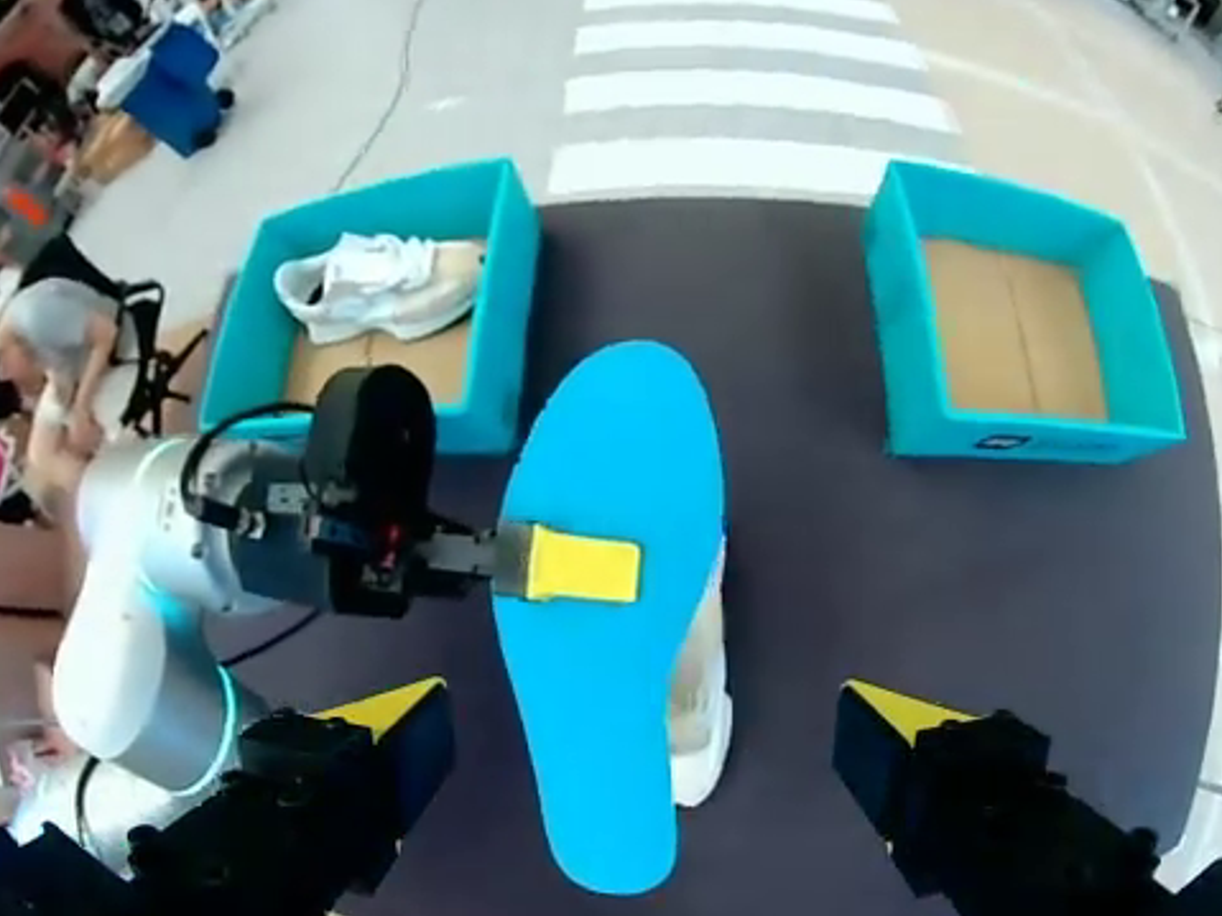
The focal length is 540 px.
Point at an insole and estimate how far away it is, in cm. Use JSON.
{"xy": [618, 460], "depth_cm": 21.2}
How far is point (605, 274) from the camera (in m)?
0.597
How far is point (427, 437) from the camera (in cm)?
24.2
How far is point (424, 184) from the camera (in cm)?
49.7
